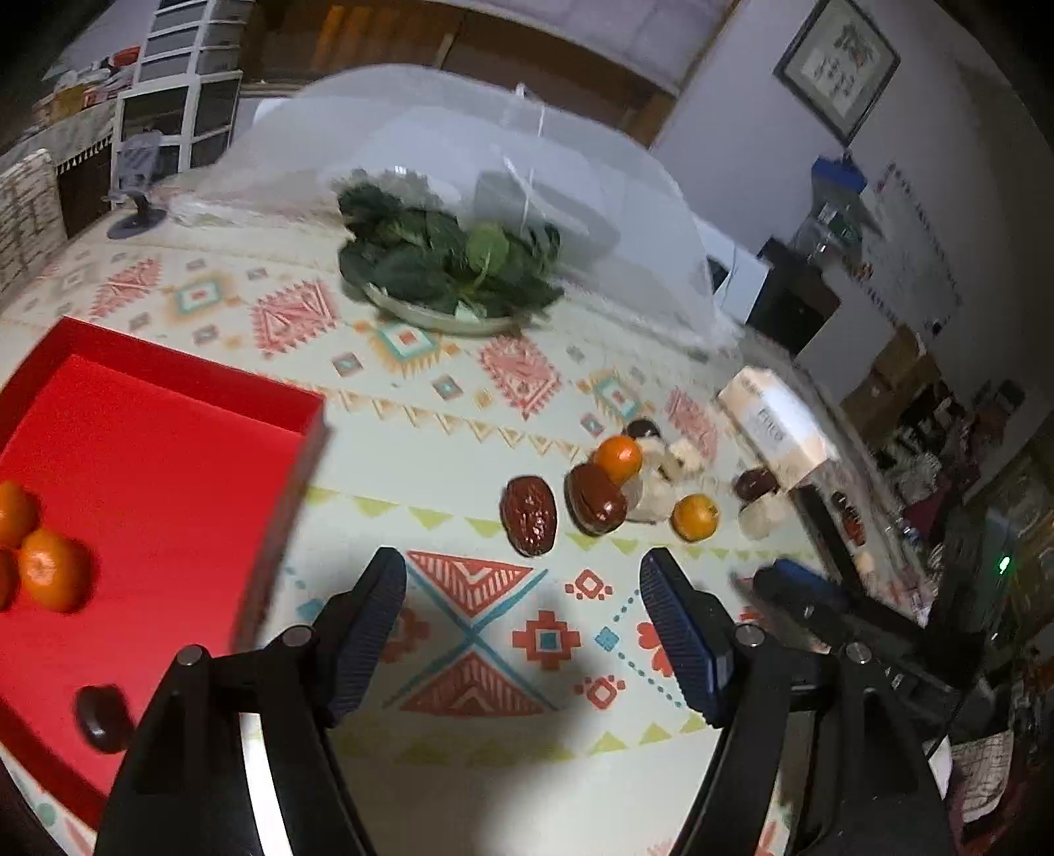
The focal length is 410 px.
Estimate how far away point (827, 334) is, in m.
1.687
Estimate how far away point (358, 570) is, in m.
0.171
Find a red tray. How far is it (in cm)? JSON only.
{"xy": [199, 545], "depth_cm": 13.9}
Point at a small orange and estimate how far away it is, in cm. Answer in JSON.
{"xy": [616, 455], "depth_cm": 25.2}
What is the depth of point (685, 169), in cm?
112.4
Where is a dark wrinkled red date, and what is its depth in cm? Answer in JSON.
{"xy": [528, 506], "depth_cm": 20.7}
